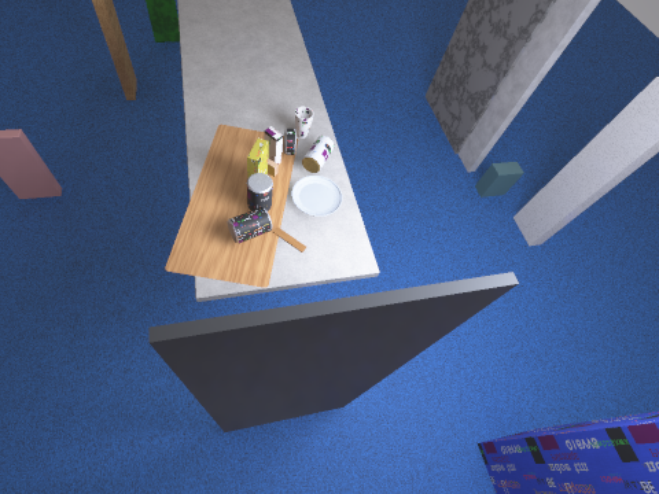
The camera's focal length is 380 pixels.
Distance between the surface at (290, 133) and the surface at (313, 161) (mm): 120
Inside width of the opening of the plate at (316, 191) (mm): 155
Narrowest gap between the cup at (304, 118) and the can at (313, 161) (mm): 46
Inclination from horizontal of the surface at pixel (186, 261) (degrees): 0
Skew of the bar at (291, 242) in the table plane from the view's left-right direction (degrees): 34
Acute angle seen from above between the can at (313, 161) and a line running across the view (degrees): 66
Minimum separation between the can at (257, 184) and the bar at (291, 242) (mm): 60
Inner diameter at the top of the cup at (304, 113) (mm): 55
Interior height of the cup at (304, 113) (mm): 94
